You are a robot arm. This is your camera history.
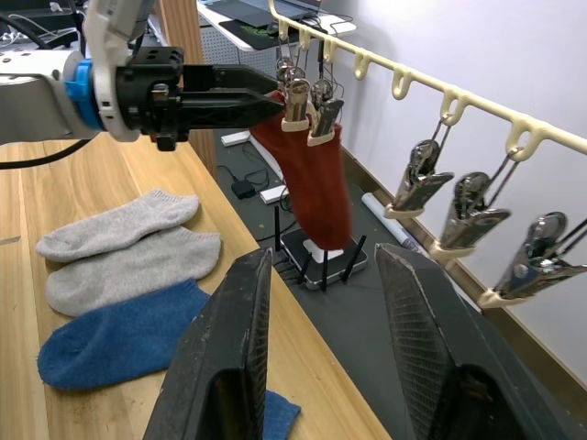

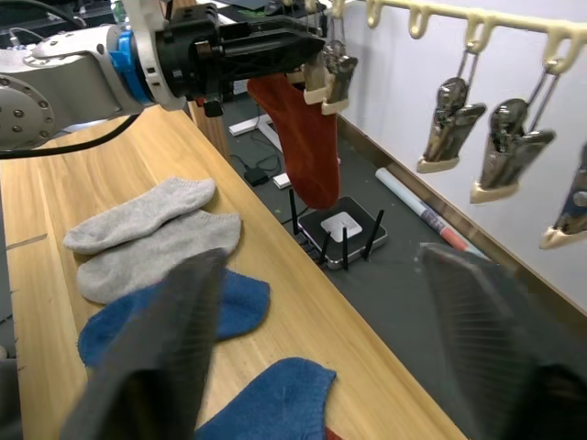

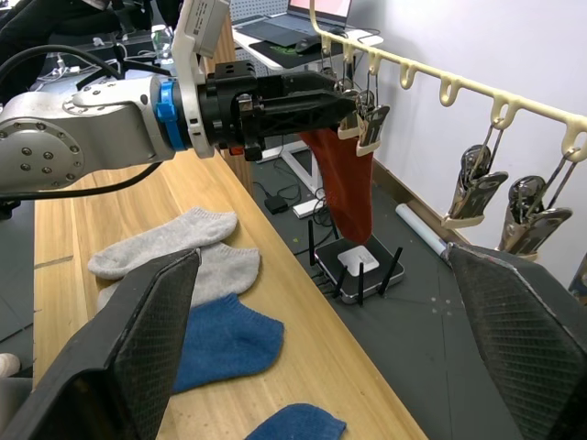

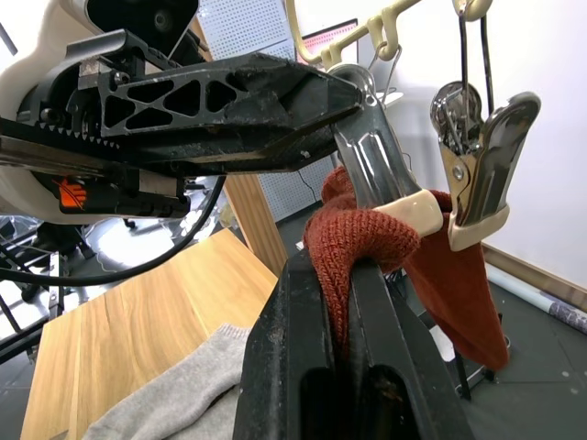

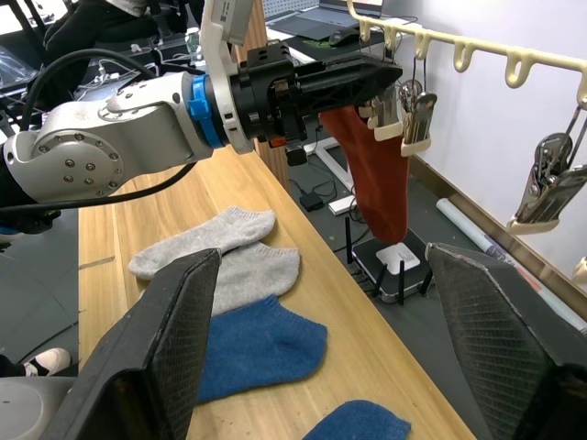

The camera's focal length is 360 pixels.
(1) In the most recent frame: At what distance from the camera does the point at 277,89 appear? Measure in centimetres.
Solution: The camera is separated from the point at 277,89 by 22.6 cm.
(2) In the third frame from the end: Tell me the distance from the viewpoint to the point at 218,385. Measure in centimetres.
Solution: The depth of the point at 218,385 is 32.5 cm.
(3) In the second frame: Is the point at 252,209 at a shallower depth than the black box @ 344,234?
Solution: Yes
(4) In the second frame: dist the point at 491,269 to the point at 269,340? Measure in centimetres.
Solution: The vector from the point at 491,269 to the point at 269,340 has a length of 27.6 cm.
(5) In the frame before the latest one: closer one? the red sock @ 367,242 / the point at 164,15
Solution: Between the red sock @ 367,242 and the point at 164,15, the one that comes first in depth is the red sock @ 367,242.
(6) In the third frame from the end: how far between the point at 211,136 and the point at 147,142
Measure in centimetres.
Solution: Measured in 3D, the distance from the point at 211,136 to the point at 147,142 is 4.7 cm.
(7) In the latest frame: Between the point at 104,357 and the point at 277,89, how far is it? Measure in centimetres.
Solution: The vector from the point at 277,89 to the point at 104,357 has a length of 19.7 cm.
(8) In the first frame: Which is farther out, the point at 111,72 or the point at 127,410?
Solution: Comparing how far the point at 111,72 and the point at 127,410 are from the camera, the farther is the point at 127,410.
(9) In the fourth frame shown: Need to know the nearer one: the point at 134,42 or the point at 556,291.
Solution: Of the point at 556,291 and the point at 134,42, the one nearer the lens is the point at 134,42.
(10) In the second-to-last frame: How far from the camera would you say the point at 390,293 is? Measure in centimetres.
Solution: The estimated depth of the point at 390,293 from the camera is 7.0 cm.
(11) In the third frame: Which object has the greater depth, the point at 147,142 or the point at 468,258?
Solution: Between the point at 147,142 and the point at 468,258, the one lying at greater depth is the point at 147,142.
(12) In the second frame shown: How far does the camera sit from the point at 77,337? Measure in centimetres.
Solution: In camera coordinates, the point at 77,337 has a depth of 33.9 cm.
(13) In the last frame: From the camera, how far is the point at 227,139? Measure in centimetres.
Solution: The point at 227,139 appears at a camera distance of 25.0 cm.
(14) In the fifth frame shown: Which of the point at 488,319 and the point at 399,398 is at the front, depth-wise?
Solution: Looking at the point at 488,319 and the point at 399,398, what sits nearer the lens is the point at 488,319.
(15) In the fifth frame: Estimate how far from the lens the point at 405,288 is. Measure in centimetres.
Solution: The camera depth at the point at 405,288 is 107.0 cm.
